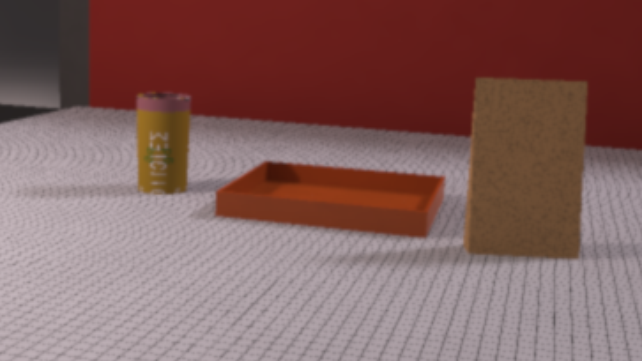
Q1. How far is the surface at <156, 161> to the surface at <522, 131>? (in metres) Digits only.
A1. 0.303

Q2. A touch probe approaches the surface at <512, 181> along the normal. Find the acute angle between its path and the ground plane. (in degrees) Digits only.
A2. 11

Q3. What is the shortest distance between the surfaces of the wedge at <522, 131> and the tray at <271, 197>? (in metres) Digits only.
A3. 0.028

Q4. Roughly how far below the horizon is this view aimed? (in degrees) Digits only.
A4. 12

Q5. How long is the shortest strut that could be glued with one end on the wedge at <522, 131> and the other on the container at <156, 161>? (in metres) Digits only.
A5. 0.251

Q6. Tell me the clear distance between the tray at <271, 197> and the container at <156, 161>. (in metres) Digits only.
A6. 0.051

